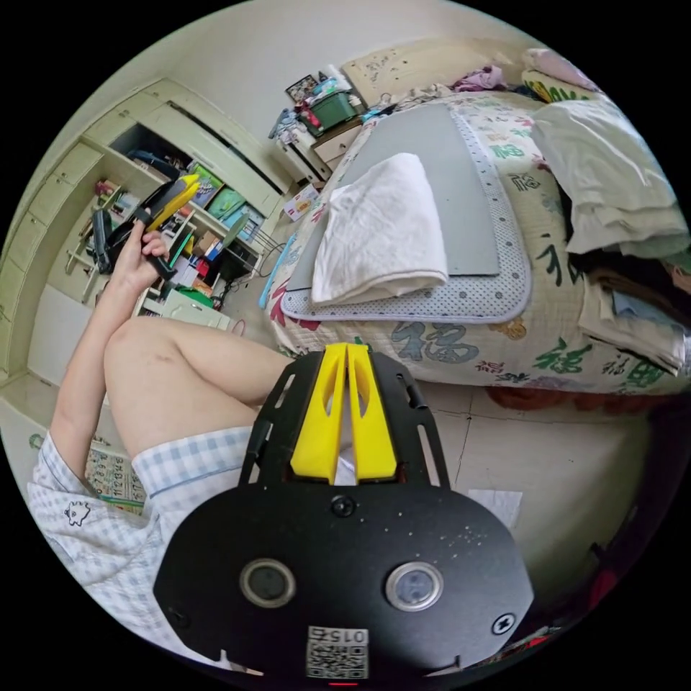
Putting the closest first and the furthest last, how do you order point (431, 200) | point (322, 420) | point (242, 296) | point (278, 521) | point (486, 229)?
point (278, 521) → point (322, 420) → point (486, 229) → point (431, 200) → point (242, 296)

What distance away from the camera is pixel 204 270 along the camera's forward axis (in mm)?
2009

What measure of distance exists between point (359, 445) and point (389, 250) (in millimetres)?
350

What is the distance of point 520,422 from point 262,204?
3190 millimetres

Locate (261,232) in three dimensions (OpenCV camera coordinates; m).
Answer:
(-1.120, -1.520, 2.236)

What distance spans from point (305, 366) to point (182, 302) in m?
2.291

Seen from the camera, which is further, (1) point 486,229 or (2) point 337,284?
(2) point 337,284

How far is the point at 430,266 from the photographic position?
0.924 feet

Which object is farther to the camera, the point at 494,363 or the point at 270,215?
the point at 270,215

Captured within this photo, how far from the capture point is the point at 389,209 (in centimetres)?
36.8

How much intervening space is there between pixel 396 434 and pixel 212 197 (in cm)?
282.3

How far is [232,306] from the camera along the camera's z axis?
2.202 meters

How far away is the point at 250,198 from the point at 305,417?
9.669ft

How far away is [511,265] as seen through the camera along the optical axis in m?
0.235

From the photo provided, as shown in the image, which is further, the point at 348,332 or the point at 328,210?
the point at 328,210

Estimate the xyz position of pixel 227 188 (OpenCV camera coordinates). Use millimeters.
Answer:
(-1442, -1929, 1691)

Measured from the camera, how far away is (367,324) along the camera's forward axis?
0.397 metres

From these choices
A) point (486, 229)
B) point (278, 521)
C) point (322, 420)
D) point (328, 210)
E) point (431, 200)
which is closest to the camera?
point (278, 521)

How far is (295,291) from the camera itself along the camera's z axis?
0.495 meters

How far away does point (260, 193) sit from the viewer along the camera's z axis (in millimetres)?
2030

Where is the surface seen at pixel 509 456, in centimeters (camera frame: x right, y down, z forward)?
(57.0, 37.6, 51.5)

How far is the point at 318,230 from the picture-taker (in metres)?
0.540

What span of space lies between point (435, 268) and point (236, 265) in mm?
2454
